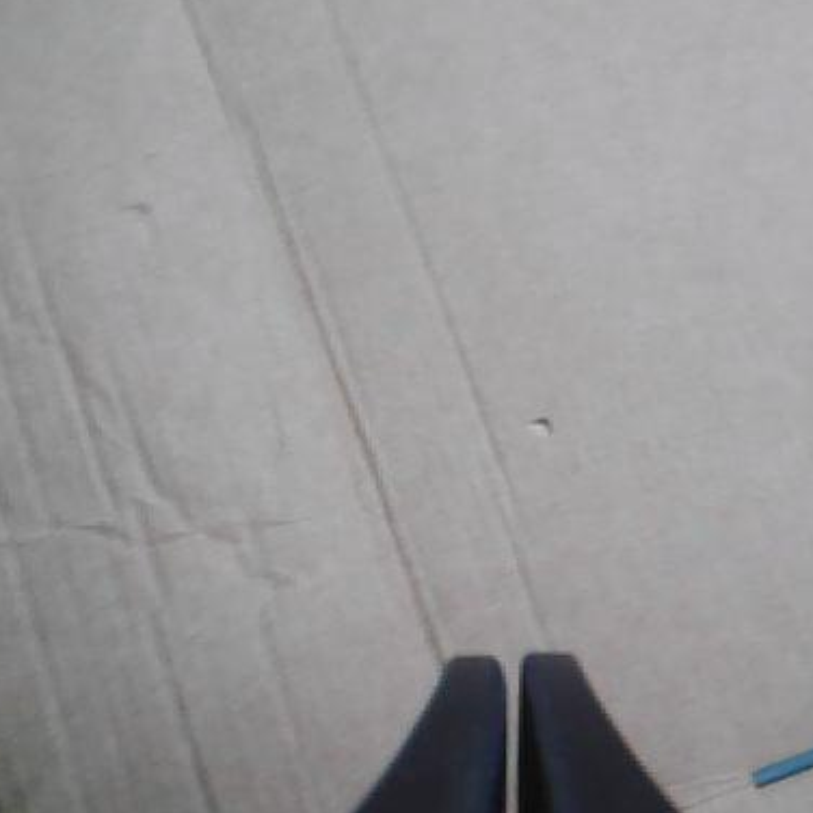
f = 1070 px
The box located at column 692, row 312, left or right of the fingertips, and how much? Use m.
0.046 right
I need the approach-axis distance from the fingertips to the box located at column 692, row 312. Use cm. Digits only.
16.2
